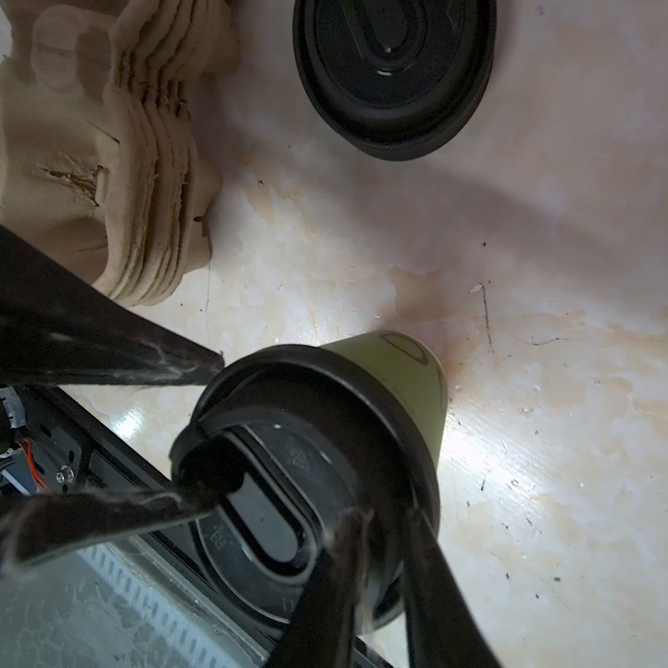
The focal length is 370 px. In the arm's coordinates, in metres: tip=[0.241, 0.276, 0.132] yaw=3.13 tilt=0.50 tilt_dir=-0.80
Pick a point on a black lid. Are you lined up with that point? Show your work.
Black lid: at (394, 61)
Going straight down, the gripper lands at: (375, 526)
Gap right in the picture: about -0.019 m (as if seen from straight overhead; perspective puts the point's pixel right of the landing spot)
Gap up in the picture: about 0.140 m
Picture right, in the arm's axes = (cos(yaw), sin(yaw)) = (cos(3.13), sin(3.13)) = (-1.000, 0.012)
Picture up, in the arm's axes = (-sin(yaw), cos(yaw)) = (-0.012, -1.000)
Move = gap right * picture right + gap up * picture up = -0.019 * (-1.000, 0.012) + 0.140 * (-0.012, -1.000) = (0.017, -0.140) m
New position = tip + move = (0.241, 0.276) + (0.017, -0.140) = (0.258, 0.136) m
Length of the move = sqrt(0.017^2 + (-0.140)^2) = 0.141 m
Lined up (within 0.02 m)? 0.141 >= 0.02, so no
